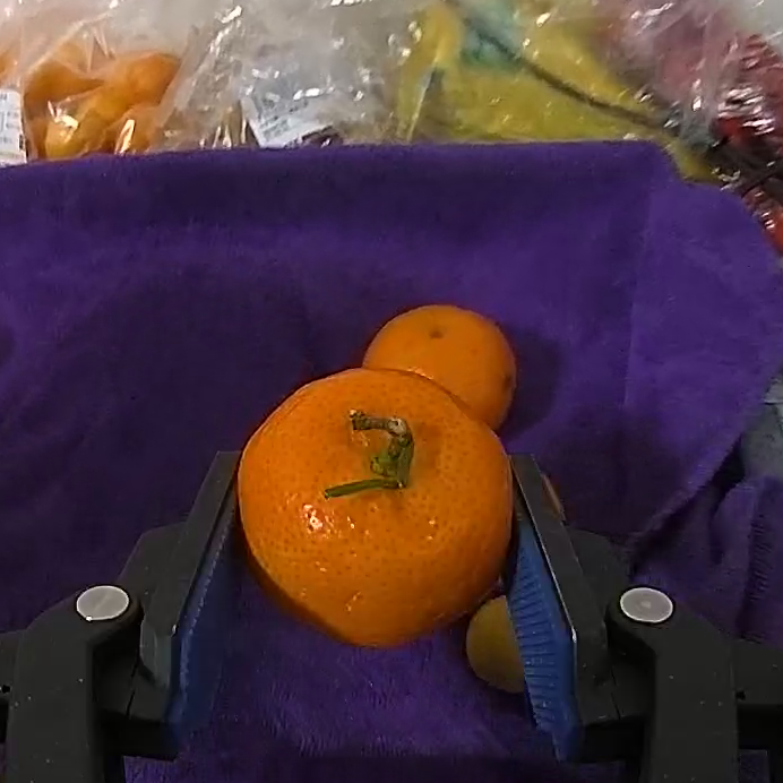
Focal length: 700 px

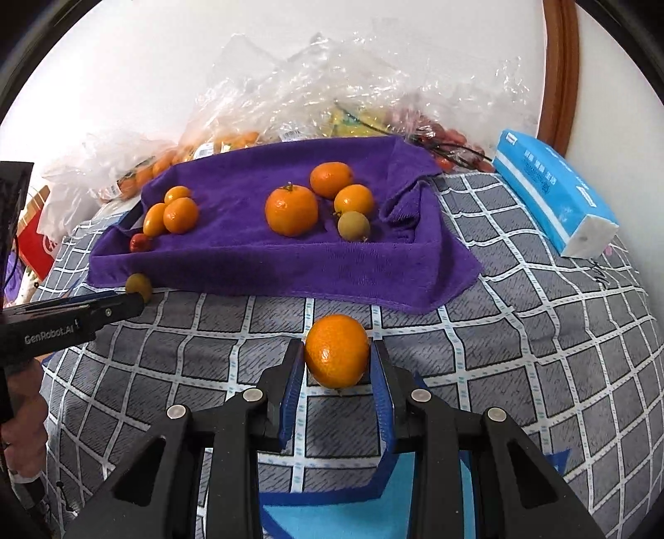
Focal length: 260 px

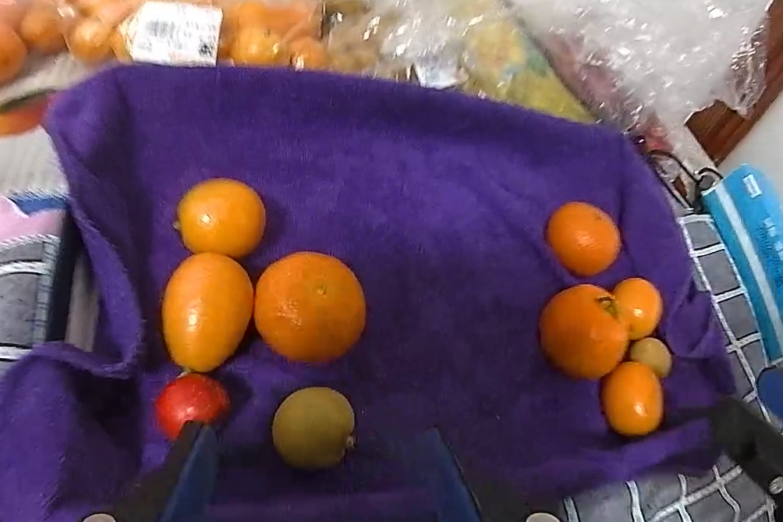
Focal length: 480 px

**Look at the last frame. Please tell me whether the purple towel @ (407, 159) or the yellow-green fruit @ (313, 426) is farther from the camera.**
the purple towel

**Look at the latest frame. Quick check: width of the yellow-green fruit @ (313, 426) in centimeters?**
2.7 cm

